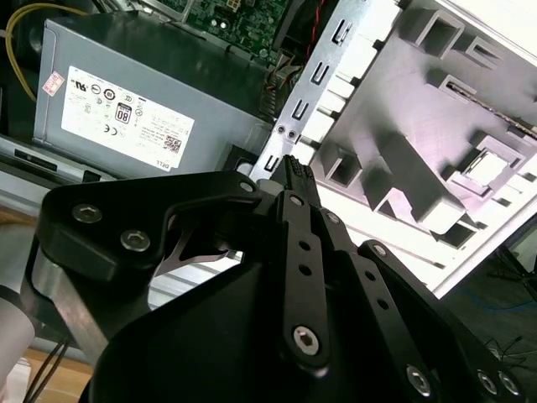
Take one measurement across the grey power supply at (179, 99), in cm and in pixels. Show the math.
True span: about 13.3 cm
Opposite edges: (39, 85), (257, 107)
Apparent span = sqrt((257 - 39)^2 + (107 - 85)^2) = 219 px
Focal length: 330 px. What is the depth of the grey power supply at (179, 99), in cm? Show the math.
Distance from the camera = focal length * true span / apparent span = 330 * 13.3 / 219 = 20.0 cm
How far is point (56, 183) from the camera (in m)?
0.22
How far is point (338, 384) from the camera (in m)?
0.07
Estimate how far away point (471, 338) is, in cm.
8.8
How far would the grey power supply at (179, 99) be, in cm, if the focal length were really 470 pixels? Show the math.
Distance from the camera = focal length * true span / apparent span = 470 * 13.3 / 219 = 28.5 cm
